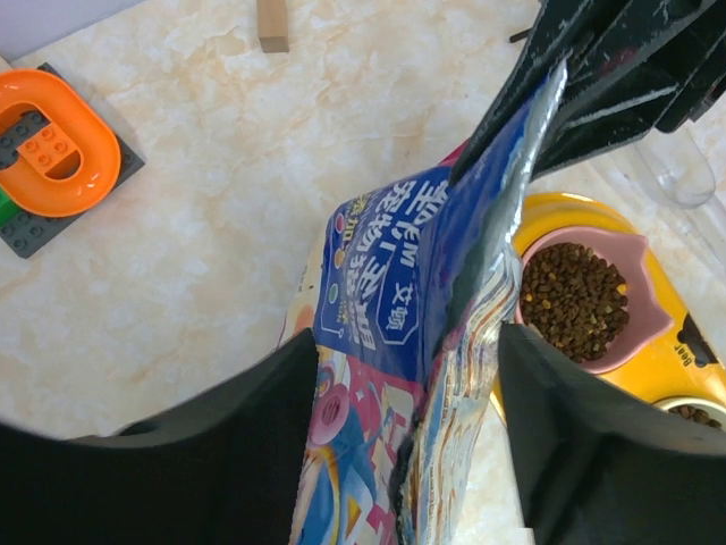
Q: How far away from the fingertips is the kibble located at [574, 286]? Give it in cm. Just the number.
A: 31.4
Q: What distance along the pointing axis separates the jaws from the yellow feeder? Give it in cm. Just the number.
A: 12.8
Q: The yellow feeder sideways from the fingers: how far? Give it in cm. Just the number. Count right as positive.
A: 22.7
